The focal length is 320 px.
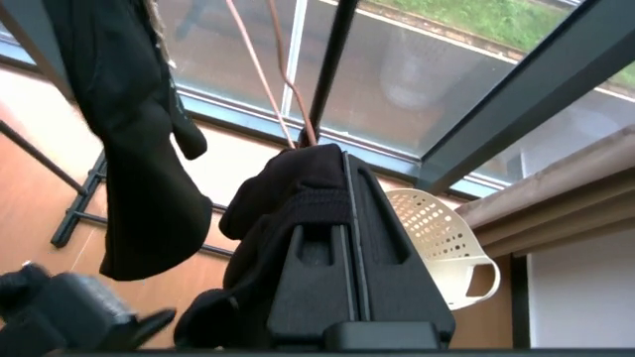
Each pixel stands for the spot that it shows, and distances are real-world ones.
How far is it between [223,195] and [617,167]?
1.184 m

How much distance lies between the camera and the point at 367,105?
1.261 metres

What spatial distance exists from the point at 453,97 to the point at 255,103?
2.656ft

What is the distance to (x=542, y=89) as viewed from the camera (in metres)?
0.782

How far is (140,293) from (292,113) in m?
0.896

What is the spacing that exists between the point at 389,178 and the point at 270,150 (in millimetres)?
550

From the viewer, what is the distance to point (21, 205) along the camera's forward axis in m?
1.131

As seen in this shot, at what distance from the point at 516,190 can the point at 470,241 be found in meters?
0.219

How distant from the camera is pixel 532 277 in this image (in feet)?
4.132

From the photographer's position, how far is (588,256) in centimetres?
104.7

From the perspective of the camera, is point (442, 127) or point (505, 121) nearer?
point (505, 121)

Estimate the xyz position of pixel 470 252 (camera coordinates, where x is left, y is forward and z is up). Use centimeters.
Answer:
(-50.3, 103.3, -23.8)

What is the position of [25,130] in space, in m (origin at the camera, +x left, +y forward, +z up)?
(1.132, 1.243, 0.189)

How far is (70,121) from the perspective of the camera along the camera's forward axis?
1272 mm

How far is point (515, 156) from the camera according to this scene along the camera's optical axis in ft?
4.201

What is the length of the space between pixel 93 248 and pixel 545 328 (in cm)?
161.1

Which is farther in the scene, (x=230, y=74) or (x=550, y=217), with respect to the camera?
(x=230, y=74)

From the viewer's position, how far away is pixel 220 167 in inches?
52.19

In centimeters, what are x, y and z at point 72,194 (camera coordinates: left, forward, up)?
(89.2, 117.4, -6.0)

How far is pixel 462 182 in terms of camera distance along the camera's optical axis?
144.7cm
